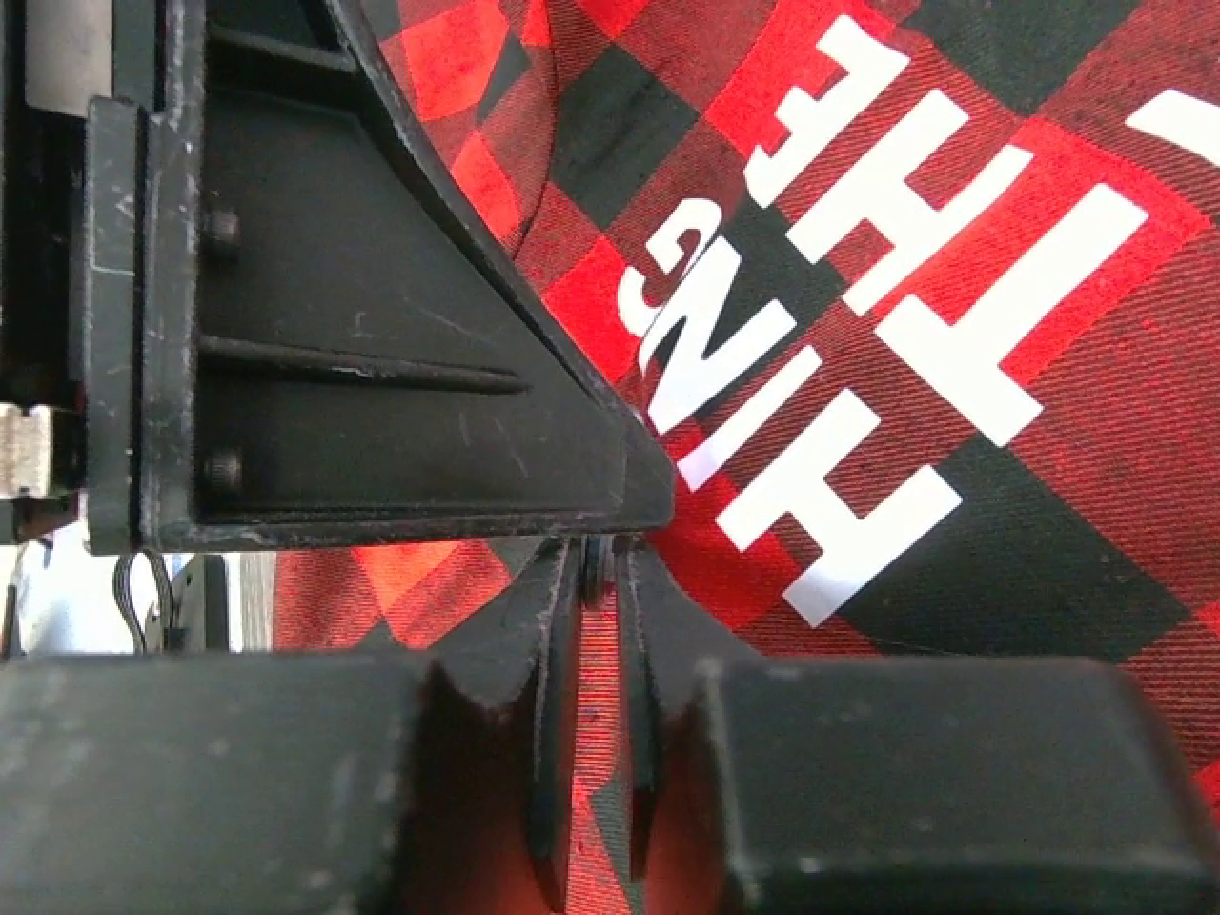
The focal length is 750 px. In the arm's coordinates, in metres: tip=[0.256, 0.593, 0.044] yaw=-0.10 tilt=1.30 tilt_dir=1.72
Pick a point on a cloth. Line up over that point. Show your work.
Cloth: pixel (921, 223)
Going straight down, the gripper lands at: (642, 557)
Error right in the picture ≈ 0.067 m
Error up in the picture ≈ 0.051 m
Picture right, in the arm's axes = (cos(yaw), sin(yaw)) = (cos(-0.10), sin(-0.10)) = (0.995, -0.100)
Picture up, in the arm's axes = (-sin(yaw), cos(yaw)) = (0.100, 0.995)
Move = error right * picture right + error up * picture up = 0.067 * (0.995, -0.100) + 0.051 * (0.100, 0.995) = (0.072, 0.044) m
New position = tip + move = (0.256, 0.593) + (0.072, 0.044) = (0.328, 0.637) m
Length of the move = sqrt(0.072^2 + 0.044^2) = 0.084 m
Lined up already (within 0.02 m)? 0.084 >= 0.02, so no
